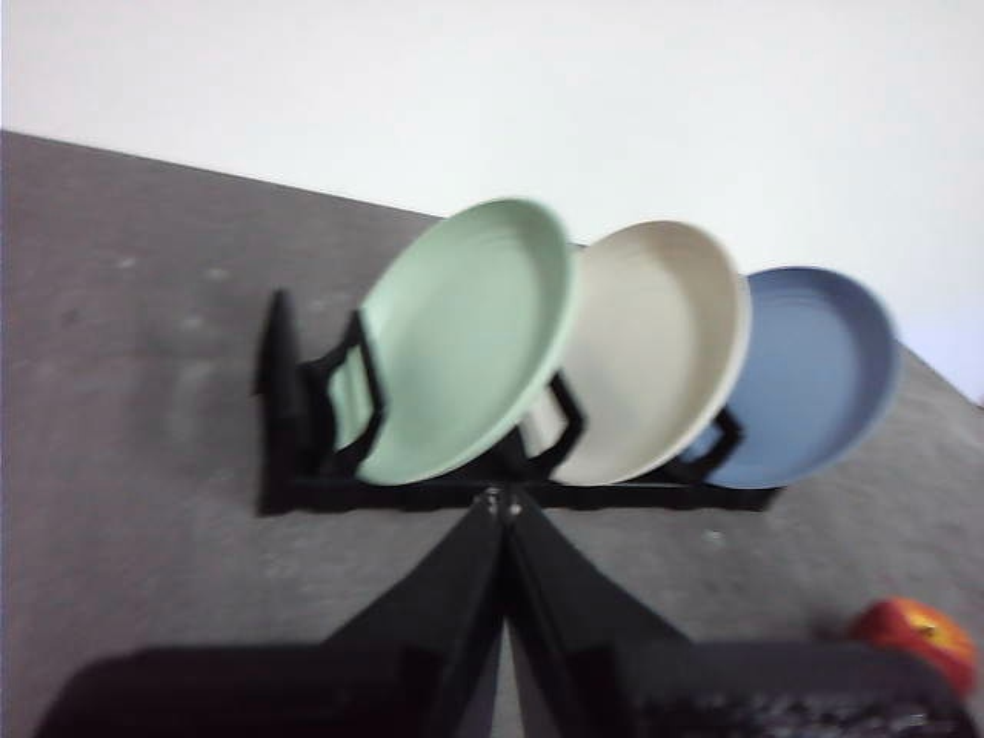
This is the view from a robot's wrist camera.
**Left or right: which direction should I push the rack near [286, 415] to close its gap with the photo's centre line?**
right

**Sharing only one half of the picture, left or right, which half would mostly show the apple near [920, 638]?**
right

